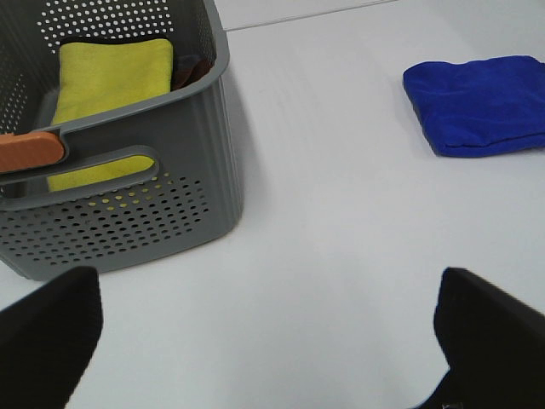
(1) Which is at less depth: the point at 450,184 or the point at 37,66?
Solution: The point at 450,184.
(2) Which is at less depth: the point at 184,390 or the yellow cloth at 111,77?
Solution: The point at 184,390.
(3) Which is at less depth: the point at 31,256 or the point at 301,114?
Solution: The point at 31,256.
(4) Which is at less depth: the point at 41,151 or the point at 106,371?
Solution: The point at 41,151.
(5) Find the distance between the yellow cloth at 111,77 and the point at 41,151. Give it in cm.
Solution: 28.7 centimeters.
